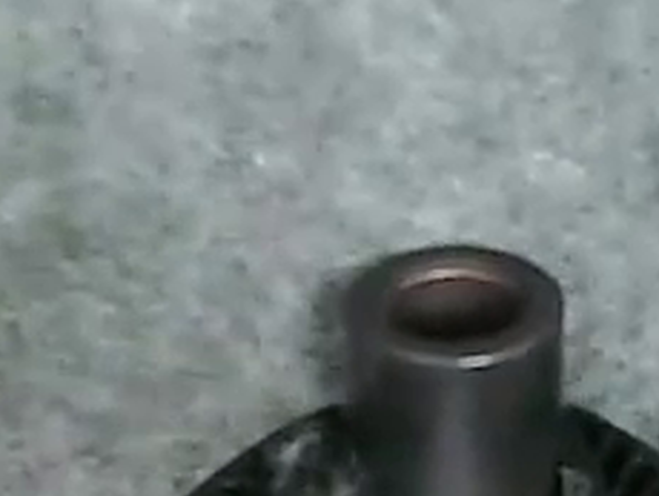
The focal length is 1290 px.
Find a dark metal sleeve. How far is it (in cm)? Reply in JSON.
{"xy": [454, 379], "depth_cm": 9.6}
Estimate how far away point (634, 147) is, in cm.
10.5
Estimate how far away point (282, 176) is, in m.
0.108
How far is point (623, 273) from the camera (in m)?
0.110
